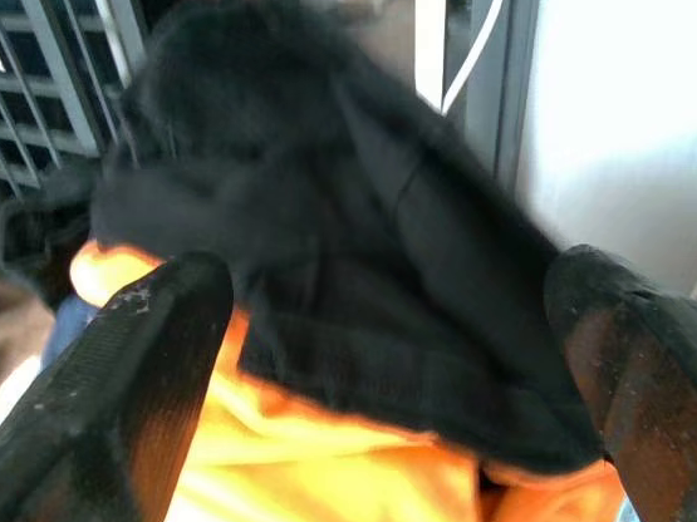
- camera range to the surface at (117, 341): 6.6 centimeters
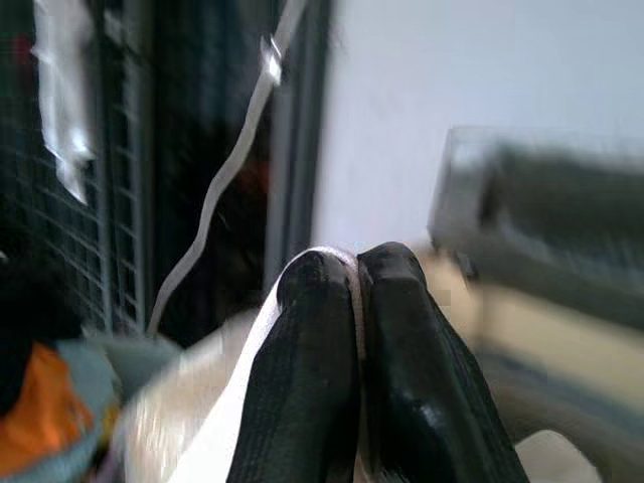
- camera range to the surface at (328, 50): 65.8 centimeters
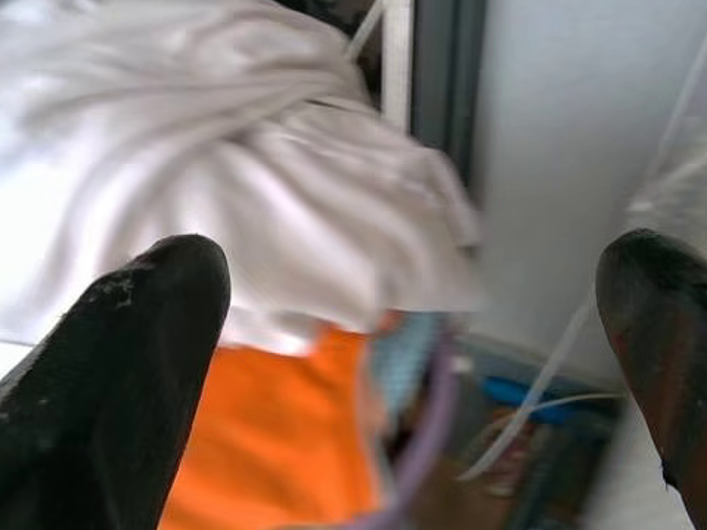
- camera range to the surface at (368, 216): 29.3 centimeters
